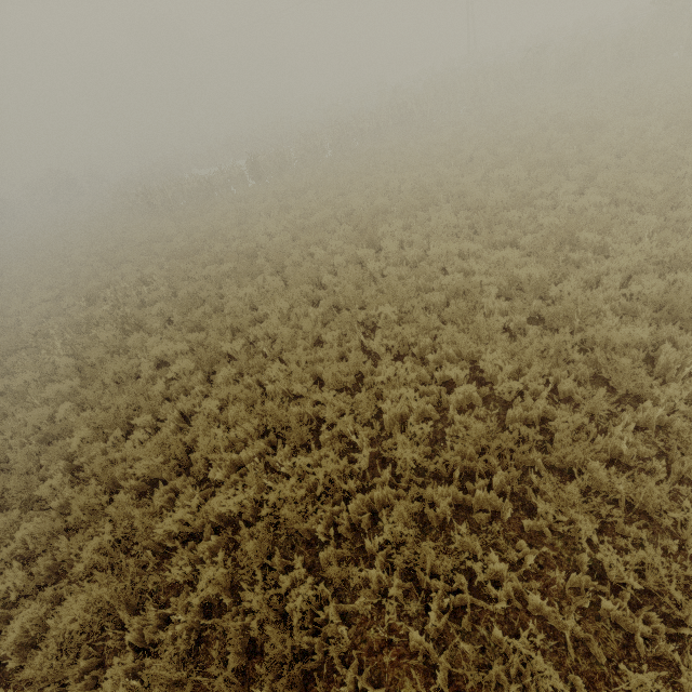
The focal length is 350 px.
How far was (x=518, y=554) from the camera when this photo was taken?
398cm

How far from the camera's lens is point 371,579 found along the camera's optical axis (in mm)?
4086

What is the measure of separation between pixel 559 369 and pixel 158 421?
7.96 m

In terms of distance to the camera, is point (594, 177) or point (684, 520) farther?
point (594, 177)

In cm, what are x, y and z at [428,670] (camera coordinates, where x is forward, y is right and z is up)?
(354, 85, -332)

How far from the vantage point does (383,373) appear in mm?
6258

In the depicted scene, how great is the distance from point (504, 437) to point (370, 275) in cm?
633

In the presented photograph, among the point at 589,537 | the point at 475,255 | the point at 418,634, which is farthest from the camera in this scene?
the point at 475,255

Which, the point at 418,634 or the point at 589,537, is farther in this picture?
the point at 589,537

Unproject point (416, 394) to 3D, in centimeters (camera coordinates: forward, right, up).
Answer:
(562, 115, -78)

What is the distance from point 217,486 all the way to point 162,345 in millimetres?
4471

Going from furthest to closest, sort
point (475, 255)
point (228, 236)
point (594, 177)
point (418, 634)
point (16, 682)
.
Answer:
point (228, 236) > point (594, 177) > point (475, 255) > point (16, 682) > point (418, 634)

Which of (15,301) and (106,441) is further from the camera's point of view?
(15,301)

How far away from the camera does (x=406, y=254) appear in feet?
32.0

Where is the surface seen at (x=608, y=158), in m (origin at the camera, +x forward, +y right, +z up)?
(10.40, 7.88, 5.64)

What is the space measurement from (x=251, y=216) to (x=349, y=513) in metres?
15.2

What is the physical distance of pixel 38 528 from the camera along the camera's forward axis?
5750 millimetres

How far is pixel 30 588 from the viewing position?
5211 mm

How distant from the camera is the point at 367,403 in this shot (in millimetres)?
5922

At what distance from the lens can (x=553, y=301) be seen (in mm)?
7180

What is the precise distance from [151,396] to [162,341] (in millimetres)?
2210
